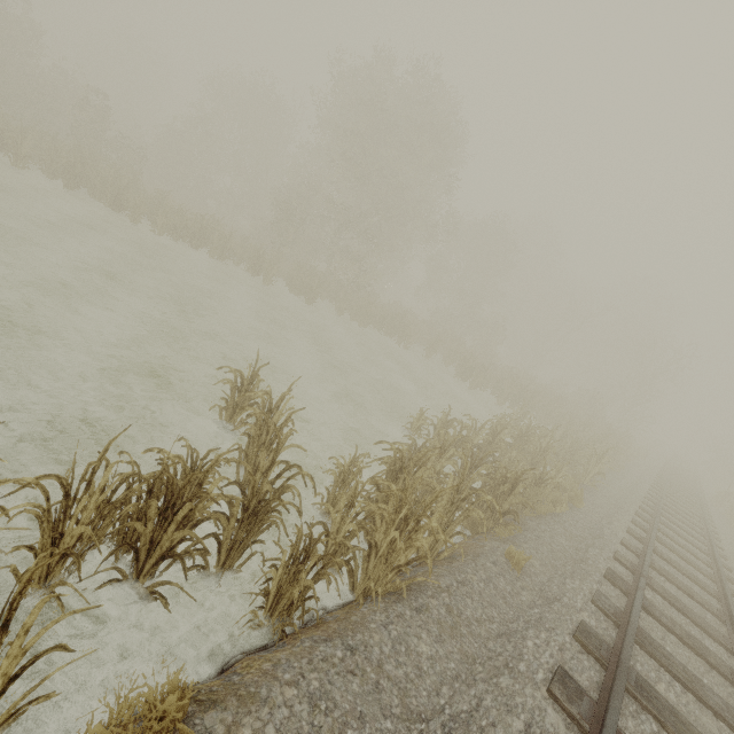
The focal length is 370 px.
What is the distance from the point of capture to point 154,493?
3533 millimetres

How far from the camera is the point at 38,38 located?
2400 centimetres

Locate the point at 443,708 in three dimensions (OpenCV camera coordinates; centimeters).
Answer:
(65, 289, 311)

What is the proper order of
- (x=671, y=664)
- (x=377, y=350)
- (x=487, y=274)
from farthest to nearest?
(x=487, y=274), (x=377, y=350), (x=671, y=664)

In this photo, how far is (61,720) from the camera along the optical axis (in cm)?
266

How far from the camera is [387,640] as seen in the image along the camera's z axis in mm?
3453

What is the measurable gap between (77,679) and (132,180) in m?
21.7

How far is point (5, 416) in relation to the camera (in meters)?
4.86

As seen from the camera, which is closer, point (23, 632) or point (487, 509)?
point (23, 632)

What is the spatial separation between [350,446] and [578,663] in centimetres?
551

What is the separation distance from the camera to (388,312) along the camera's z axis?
2350cm

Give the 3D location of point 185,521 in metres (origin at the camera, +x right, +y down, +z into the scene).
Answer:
(-1.67, 1.42, 3.38)

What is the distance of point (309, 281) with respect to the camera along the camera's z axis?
66.7 feet

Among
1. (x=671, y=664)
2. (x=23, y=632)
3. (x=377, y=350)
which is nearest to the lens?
(x=23, y=632)

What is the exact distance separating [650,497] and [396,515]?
1539 cm

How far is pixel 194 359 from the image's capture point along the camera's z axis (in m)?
8.80

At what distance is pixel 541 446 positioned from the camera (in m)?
11.1

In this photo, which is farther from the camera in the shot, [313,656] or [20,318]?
[20,318]

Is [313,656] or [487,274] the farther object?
[487,274]

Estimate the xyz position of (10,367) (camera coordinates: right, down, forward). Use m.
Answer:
(-5.55, 0.01, 5.72)

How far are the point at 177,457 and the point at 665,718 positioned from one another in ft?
19.2

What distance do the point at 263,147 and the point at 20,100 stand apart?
15.5 metres

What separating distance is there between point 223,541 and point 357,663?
5.51ft
